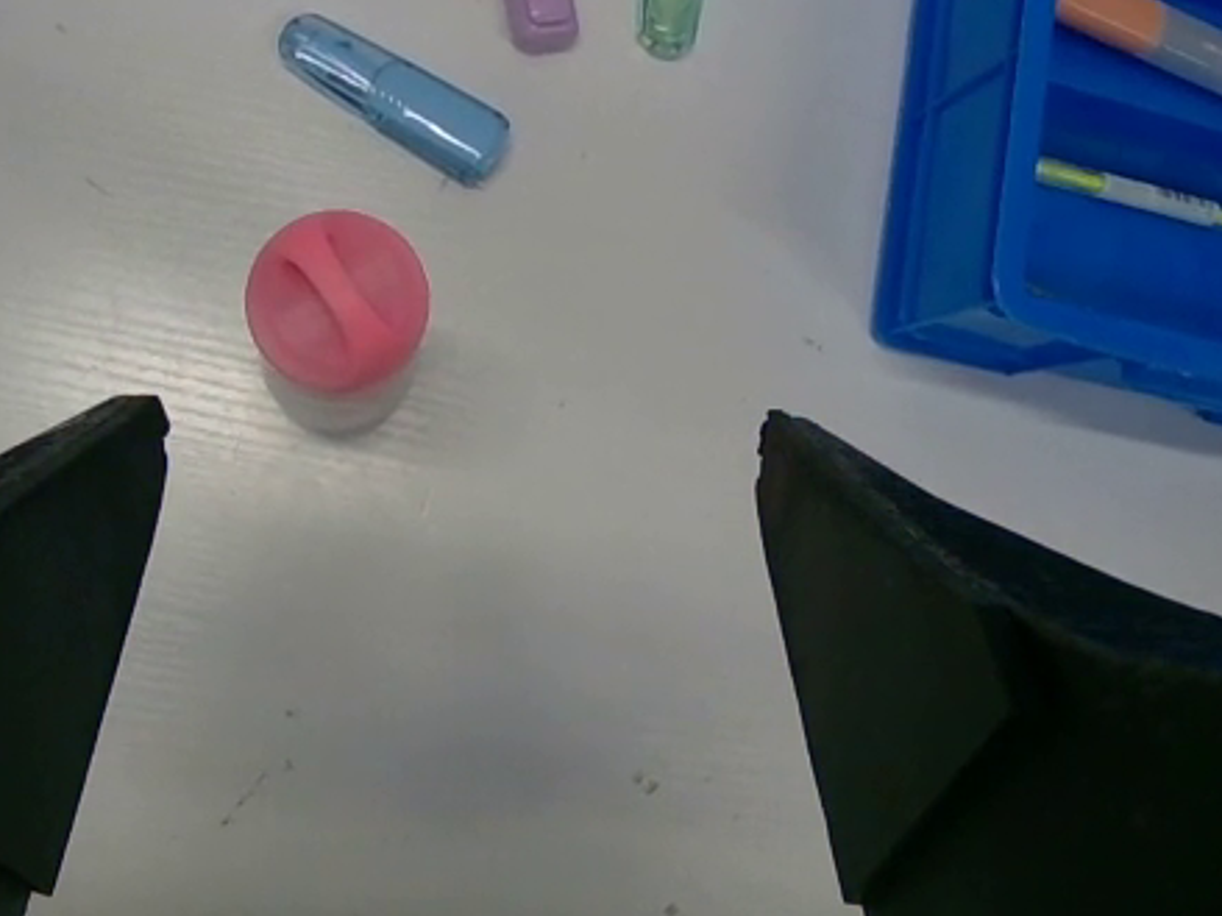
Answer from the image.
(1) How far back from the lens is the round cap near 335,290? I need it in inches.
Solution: 9.4in
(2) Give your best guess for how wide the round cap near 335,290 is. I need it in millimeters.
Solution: 40mm
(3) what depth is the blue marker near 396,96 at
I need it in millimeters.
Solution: 368mm
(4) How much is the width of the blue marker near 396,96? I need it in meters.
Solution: 0.026m
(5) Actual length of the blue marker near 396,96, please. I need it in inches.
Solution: 3.3in
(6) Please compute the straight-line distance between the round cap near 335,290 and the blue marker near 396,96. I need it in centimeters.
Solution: 14.7cm
